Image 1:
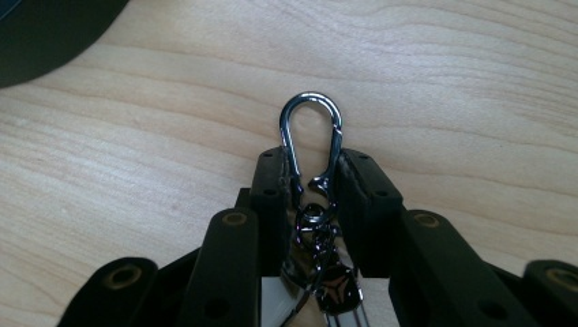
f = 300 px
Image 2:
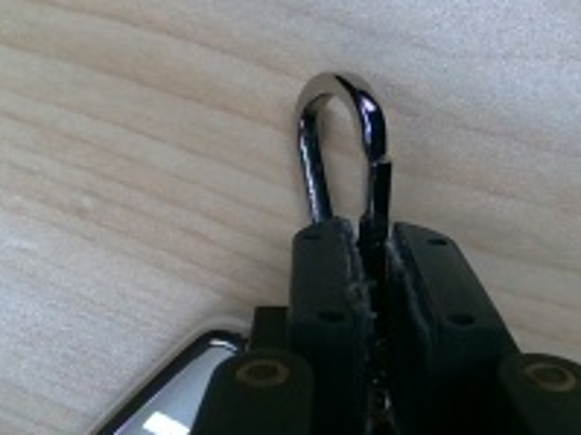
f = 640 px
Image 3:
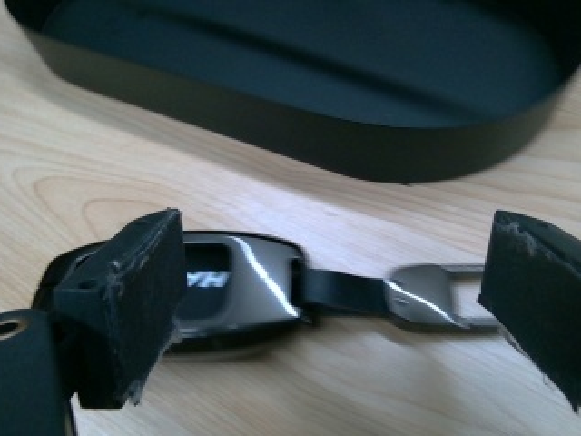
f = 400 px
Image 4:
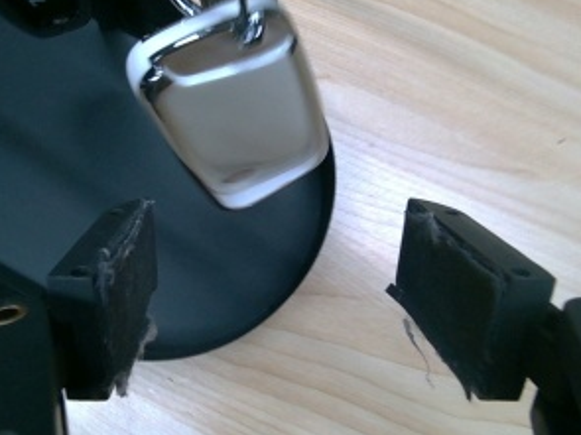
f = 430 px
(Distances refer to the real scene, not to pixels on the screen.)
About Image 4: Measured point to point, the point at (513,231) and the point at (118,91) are 206 millimeters apart.
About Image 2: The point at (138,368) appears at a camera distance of 114 millimeters.
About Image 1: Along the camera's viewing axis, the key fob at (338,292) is 92 millimeters out.
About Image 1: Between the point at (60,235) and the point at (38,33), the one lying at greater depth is the point at (60,235).
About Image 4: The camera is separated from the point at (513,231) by 217 millimeters.
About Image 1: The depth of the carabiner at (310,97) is 106 millimeters.
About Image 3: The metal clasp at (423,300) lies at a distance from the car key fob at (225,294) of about 61 millimeters.
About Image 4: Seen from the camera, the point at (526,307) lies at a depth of 75 millimeters.
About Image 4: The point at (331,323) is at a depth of 200 millimeters.
